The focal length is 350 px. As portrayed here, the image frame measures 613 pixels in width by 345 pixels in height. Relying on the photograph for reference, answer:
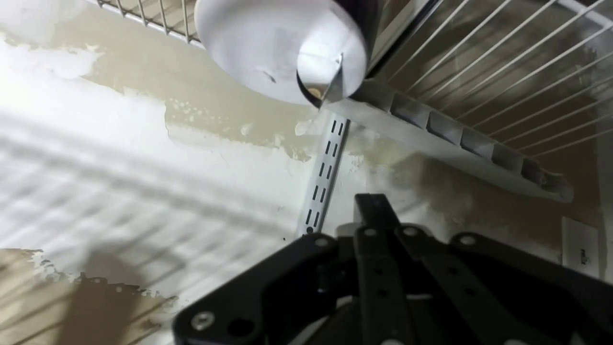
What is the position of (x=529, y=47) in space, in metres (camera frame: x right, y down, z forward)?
(0.186, -0.107, 0.296)

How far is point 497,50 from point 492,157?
16.9 centimetres

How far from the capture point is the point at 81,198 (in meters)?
0.383

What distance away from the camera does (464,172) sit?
0.513 metres

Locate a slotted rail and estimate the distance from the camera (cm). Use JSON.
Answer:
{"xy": [323, 177], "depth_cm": 45.7}

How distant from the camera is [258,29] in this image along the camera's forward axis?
6.17 inches

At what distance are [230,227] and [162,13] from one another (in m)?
0.253

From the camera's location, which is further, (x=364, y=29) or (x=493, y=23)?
(x=493, y=23)

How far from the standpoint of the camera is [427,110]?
1.347 ft

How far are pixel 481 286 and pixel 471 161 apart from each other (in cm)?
39.8

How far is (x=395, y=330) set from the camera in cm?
7.4

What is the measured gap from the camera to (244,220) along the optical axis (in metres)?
0.423

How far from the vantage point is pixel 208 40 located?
173mm

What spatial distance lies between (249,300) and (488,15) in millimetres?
295

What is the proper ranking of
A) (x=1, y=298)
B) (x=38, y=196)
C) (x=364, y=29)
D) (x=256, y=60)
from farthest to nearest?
(x=38, y=196) > (x=1, y=298) > (x=256, y=60) > (x=364, y=29)

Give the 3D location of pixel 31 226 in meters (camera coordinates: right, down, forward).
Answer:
(-0.287, 0.054, 0.364)

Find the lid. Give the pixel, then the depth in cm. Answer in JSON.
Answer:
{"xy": [334, 86], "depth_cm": 17.5}

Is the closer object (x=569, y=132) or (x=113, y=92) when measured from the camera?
(x=569, y=132)

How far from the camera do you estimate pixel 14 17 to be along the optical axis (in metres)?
0.404
